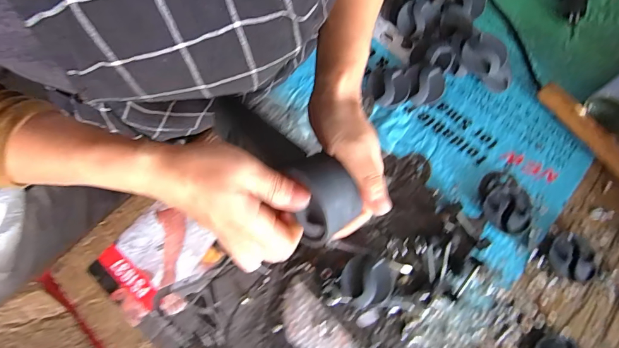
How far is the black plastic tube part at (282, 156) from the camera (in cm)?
32.2
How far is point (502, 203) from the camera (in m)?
0.451
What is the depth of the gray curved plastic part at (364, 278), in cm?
42.1
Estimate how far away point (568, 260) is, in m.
0.432
